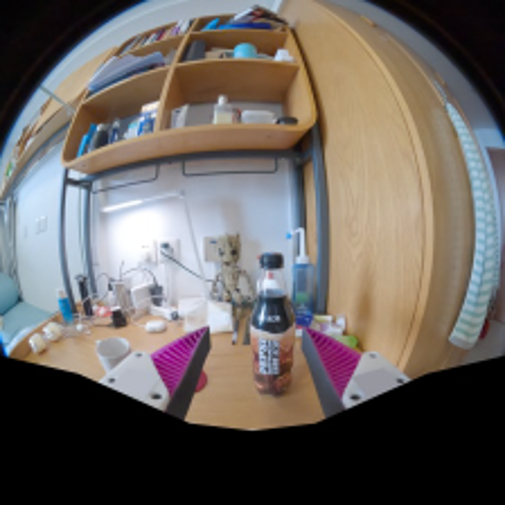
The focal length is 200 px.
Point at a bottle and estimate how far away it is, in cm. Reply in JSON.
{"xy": [271, 321], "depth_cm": 24.4}
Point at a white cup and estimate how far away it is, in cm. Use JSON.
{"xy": [111, 350], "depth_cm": 29.5}
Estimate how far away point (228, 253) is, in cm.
55.6
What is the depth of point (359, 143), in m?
0.329
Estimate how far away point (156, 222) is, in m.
0.676
